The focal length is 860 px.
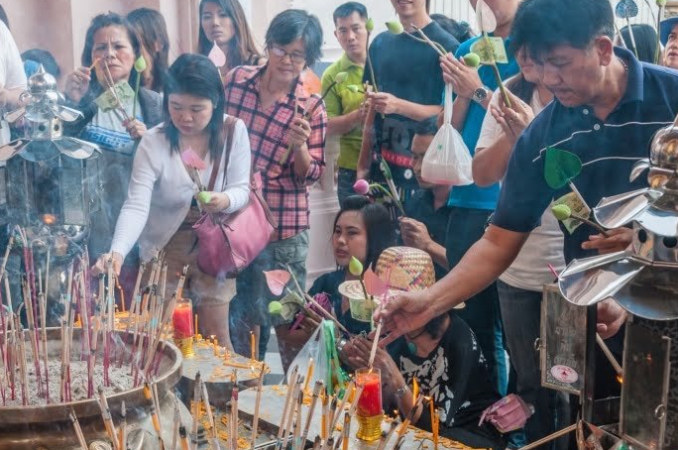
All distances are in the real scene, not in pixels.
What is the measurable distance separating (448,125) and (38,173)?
1.30 m

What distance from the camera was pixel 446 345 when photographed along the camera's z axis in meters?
2.45

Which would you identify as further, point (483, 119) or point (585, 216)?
point (483, 119)

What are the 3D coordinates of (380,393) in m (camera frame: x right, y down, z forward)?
(0.09, 0.36, 1.83)

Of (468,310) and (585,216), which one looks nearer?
(585,216)

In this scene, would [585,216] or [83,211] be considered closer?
[585,216]

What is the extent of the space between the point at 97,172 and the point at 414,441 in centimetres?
169

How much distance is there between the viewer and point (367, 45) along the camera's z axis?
134 inches

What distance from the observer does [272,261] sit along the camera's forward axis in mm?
3309

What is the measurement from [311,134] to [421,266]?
907mm

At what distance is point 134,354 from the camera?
5.35ft

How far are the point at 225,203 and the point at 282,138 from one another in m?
0.46

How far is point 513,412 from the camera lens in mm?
2035

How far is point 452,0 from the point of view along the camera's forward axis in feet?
10.4

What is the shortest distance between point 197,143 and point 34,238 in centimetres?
67

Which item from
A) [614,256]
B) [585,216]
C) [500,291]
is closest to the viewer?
[614,256]

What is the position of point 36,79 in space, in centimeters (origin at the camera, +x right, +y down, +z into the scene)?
(-92, -44, 260)

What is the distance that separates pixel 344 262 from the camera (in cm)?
291

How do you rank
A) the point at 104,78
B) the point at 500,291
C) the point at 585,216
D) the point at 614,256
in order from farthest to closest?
the point at 104,78 > the point at 500,291 > the point at 585,216 > the point at 614,256

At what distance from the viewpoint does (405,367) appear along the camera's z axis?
251 centimetres

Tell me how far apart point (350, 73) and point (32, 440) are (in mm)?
2419

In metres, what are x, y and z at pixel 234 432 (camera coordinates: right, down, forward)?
(-0.13, 0.25, 1.04)

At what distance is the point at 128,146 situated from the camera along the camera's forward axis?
10.3ft
